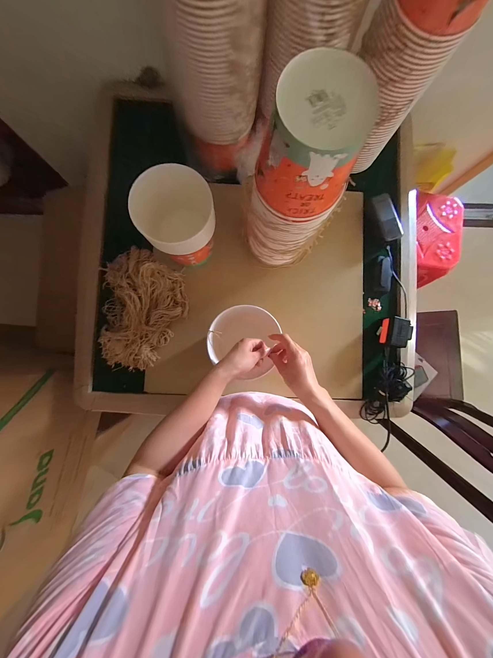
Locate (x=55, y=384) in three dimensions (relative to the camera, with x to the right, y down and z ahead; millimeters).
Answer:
(-541, 158, 640)

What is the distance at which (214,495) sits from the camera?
0.830ft

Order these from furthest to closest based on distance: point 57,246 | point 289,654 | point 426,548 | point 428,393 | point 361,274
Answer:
point 428,393 → point 57,246 → point 361,274 → point 426,548 → point 289,654

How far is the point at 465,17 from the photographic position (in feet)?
1.199

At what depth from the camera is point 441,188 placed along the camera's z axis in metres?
1.168

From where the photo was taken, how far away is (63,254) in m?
0.885

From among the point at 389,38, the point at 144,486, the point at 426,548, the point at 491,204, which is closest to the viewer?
the point at 426,548

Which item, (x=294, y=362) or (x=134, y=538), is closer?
(x=134, y=538)

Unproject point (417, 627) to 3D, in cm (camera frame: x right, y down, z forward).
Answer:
(12.5, 21.8, 16.5)

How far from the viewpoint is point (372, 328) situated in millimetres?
665

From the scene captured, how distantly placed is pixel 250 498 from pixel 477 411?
113.2 cm

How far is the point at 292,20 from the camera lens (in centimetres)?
36.0

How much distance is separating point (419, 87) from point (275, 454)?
753mm

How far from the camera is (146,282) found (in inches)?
22.46

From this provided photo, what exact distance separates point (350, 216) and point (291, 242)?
0.290 metres

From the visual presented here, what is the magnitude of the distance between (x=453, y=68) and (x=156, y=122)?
121.6 cm

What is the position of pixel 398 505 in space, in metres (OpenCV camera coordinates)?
(0.179, 0.207, 0.266)

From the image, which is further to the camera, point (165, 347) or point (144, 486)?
point (165, 347)

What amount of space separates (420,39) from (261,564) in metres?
0.769

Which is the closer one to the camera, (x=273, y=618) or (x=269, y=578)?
(x=273, y=618)

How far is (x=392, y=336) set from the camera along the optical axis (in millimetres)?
585

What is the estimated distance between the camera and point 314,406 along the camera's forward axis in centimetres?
39.9

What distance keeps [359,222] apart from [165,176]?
1.748 feet
